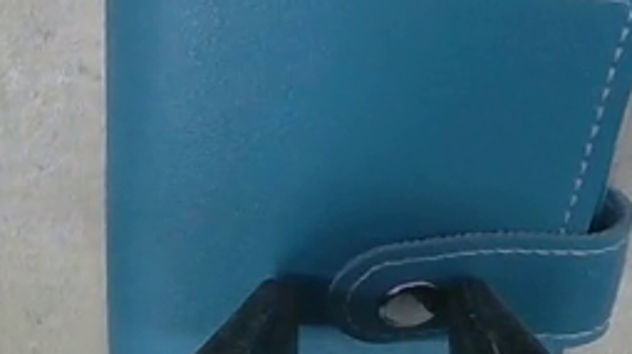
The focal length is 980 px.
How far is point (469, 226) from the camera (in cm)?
14.2
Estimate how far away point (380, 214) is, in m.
0.141
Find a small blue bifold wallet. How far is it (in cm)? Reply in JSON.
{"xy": [368, 87], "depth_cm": 13.2}
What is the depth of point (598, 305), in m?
0.151
